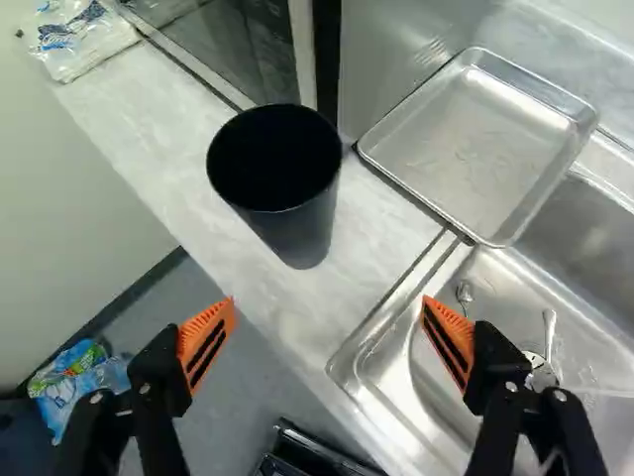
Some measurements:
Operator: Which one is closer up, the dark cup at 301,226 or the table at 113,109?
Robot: the dark cup
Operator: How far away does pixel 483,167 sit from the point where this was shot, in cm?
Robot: It's about 34.6 centimetres away.
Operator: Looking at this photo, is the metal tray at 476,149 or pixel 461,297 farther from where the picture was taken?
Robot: It's pixel 461,297.
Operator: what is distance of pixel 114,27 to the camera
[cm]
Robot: Somewhere near 42.0 centimetres.
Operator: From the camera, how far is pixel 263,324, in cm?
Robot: It's about 29.1 centimetres away.
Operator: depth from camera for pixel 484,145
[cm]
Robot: That's 36.0 centimetres.
